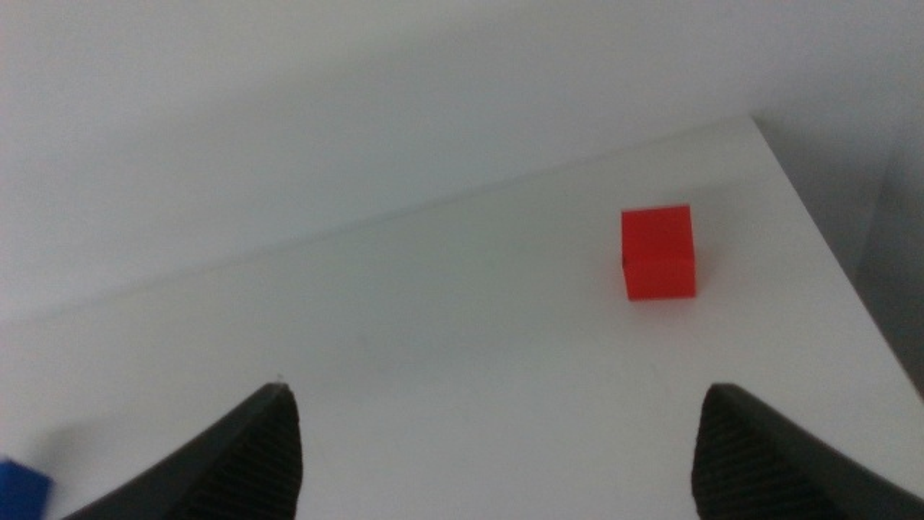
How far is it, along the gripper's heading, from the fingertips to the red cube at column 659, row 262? Approximately 34.3 centimeters.
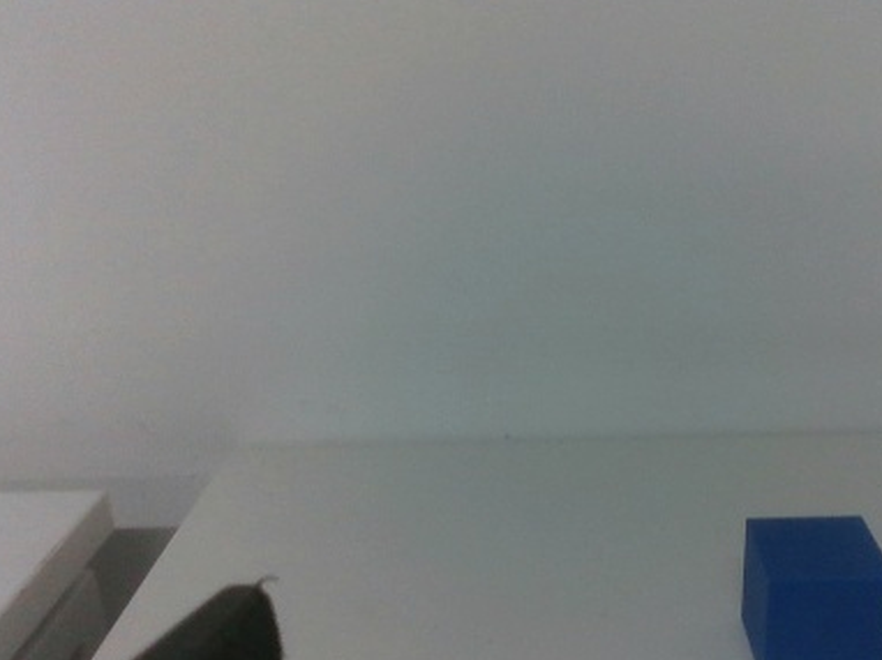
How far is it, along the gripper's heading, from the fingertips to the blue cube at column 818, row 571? Approximately 26.1 centimeters.
